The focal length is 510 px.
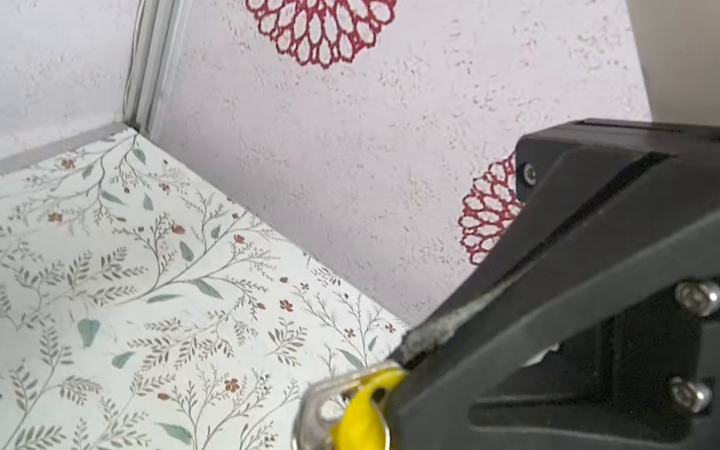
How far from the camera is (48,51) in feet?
1.828

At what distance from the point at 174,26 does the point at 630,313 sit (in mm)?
685

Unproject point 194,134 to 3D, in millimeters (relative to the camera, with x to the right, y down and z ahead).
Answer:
(-245, -121, 736)

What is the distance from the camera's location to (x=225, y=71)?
68.5 centimetres

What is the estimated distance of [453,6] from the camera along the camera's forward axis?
22.39 inches

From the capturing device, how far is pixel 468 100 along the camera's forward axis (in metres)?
0.597

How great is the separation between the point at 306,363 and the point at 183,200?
25.2 cm

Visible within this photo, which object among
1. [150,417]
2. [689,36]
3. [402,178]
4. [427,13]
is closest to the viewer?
[689,36]

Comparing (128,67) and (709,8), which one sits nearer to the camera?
(709,8)

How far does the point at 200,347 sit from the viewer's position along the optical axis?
46.7cm

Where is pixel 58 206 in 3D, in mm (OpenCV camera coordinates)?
(-319, -17, 515)

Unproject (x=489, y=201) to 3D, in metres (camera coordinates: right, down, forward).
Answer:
(0.150, -0.024, 0.627)

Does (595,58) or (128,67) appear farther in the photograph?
(128,67)

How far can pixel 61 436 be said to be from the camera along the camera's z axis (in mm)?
350

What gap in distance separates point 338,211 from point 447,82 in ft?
0.695

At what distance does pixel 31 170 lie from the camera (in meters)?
0.535

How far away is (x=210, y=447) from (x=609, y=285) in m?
0.379

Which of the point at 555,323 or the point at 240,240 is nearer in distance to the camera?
the point at 555,323

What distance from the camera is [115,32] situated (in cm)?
63.8

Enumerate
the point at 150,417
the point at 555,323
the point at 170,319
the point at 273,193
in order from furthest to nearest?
the point at 273,193
the point at 170,319
the point at 150,417
the point at 555,323

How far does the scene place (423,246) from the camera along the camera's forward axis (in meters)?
0.677

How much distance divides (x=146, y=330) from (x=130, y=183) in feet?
0.695

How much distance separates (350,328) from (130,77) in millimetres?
444
